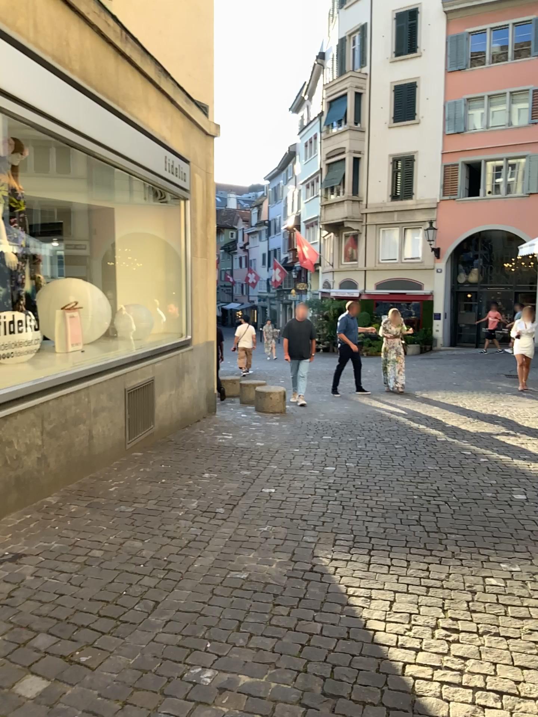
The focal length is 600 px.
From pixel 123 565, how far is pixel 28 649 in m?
0.87

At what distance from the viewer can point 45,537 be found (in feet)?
11.5

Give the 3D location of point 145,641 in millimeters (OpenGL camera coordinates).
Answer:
(-505, -1202, -2473)

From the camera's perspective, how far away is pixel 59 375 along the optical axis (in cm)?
446

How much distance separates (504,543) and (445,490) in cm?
104

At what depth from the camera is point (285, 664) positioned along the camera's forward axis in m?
2.34

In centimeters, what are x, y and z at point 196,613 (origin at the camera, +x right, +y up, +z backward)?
(-33, -120, -272)

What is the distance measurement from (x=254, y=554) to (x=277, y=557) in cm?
13

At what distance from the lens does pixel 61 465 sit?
4.52 metres

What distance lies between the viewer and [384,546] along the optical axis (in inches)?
142

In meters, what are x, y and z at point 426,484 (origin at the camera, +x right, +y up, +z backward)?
(1.28, -1.09, -4.86)

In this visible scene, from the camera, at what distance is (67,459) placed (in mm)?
4594

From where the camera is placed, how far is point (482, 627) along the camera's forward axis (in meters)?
2.66

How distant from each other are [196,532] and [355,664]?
1.62 meters

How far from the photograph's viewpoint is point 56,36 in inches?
171

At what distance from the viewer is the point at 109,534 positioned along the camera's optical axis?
3615 mm
